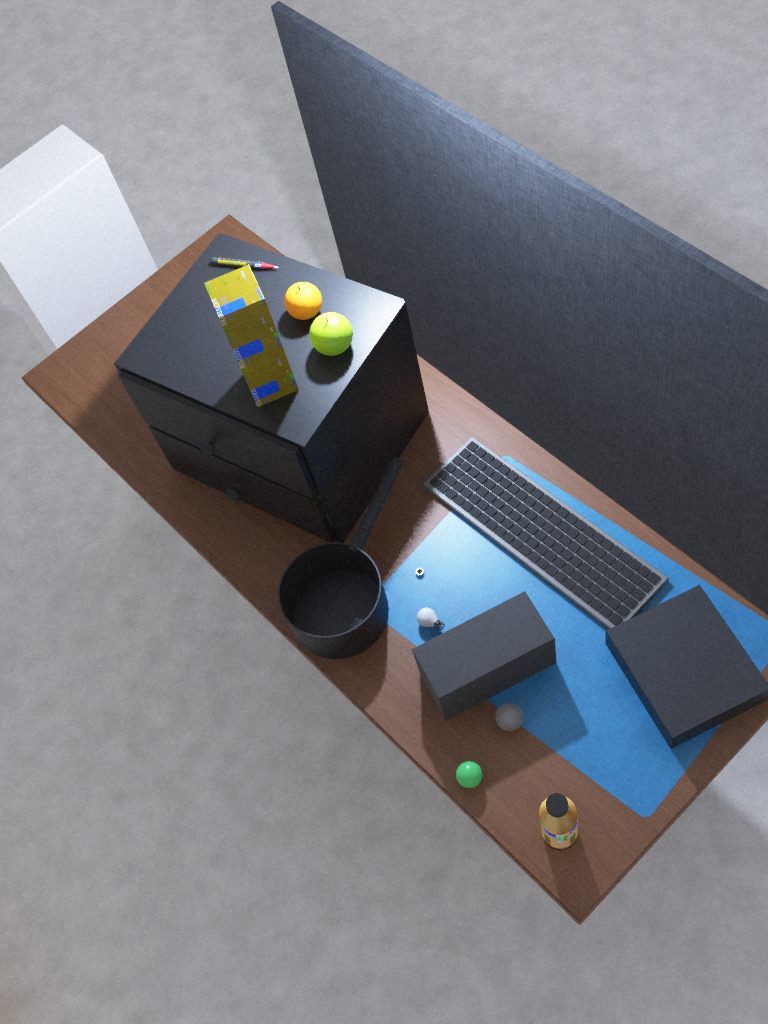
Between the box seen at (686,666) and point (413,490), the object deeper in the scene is point (413,490).
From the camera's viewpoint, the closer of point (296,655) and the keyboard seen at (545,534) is the keyboard seen at (545,534).
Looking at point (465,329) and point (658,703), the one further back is point (465,329).
